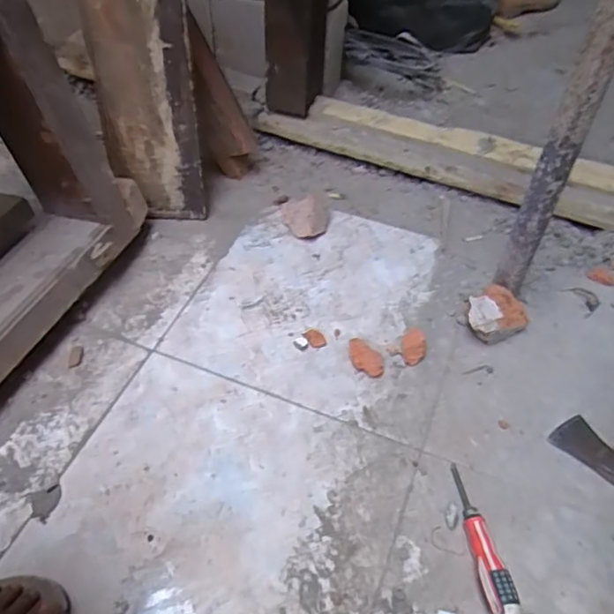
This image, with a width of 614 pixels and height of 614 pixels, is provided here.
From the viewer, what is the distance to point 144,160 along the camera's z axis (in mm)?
935

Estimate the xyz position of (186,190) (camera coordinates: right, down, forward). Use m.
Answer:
(-0.202, -0.196, 0.968)

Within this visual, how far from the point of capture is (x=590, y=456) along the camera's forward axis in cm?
72.8

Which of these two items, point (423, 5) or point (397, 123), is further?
point (423, 5)

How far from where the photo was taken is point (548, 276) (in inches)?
36.83

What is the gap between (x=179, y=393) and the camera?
0.782m

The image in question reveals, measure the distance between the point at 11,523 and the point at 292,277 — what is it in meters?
0.505

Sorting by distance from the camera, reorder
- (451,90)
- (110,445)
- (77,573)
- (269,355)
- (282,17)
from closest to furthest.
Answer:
(77,573) < (110,445) < (269,355) < (282,17) < (451,90)

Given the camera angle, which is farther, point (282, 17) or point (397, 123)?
point (397, 123)

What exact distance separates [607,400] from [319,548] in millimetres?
443

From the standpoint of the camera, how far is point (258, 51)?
3.727 ft

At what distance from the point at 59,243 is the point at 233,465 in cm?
41.0

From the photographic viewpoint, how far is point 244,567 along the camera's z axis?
0.638 m

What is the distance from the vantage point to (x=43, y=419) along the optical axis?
0.754 m

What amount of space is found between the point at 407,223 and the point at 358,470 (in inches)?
19.05

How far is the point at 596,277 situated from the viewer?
943mm

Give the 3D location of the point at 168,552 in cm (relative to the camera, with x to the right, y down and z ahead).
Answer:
(-15.5, 27.7, 64.9)

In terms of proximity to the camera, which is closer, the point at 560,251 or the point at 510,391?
the point at 510,391

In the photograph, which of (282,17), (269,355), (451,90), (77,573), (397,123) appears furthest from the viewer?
(451,90)

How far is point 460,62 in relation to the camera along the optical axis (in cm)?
145.4

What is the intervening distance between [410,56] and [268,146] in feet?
1.634

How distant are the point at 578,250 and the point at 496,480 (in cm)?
47.0

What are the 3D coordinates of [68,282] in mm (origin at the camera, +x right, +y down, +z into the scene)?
(-332, -34, 801)
